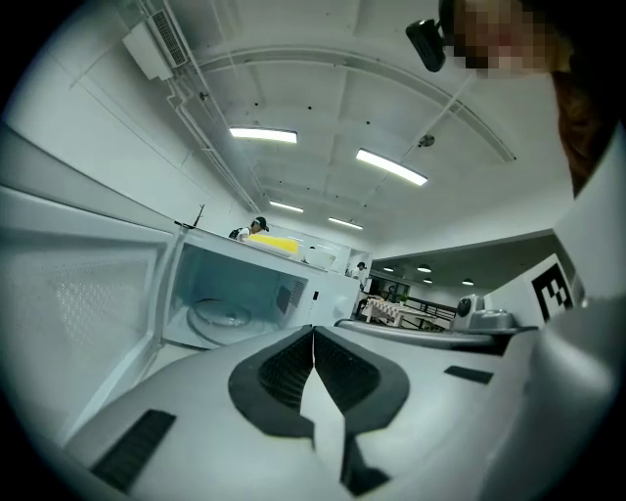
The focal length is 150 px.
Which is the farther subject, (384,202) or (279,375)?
(384,202)

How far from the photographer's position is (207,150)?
2.414m

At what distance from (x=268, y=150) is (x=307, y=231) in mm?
2768

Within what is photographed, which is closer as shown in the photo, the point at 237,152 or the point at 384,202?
the point at 237,152

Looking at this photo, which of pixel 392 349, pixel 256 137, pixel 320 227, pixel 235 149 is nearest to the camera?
pixel 392 349

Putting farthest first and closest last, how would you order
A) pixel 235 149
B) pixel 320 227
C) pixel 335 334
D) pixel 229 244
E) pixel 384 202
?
pixel 320 227 → pixel 384 202 → pixel 235 149 → pixel 229 244 → pixel 335 334

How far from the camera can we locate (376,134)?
2.106 metres

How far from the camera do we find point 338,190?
3.968 m

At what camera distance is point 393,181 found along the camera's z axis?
9.727ft

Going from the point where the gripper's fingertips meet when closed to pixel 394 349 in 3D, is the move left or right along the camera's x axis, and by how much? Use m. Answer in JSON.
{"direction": "right", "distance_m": 0.035}

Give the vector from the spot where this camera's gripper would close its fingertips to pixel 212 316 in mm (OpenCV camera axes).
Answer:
(-272, 118, 212)

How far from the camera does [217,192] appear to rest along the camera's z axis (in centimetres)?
351.2

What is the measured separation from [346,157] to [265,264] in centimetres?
334.9

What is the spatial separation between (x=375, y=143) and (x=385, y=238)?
3021 mm

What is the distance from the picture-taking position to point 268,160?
348.4 cm

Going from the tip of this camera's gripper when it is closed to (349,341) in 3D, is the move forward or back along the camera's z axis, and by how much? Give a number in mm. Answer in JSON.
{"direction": "back", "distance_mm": 31}

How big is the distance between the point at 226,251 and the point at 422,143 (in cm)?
304.1

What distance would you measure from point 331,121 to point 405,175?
1606 mm

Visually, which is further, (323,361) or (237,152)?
(237,152)

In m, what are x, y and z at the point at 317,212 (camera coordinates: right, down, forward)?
(0.120, -1.368, 5.188)

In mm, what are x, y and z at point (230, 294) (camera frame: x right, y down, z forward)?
(-299, 155, 476)

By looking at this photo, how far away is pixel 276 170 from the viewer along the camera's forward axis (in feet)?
12.472

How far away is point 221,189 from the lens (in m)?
3.618

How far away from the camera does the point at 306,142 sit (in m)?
2.699

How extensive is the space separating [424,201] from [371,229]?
2192mm

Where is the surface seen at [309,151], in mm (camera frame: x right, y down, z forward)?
(-100, -2230, 2929)

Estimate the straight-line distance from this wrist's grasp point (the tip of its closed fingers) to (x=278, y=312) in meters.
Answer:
0.382
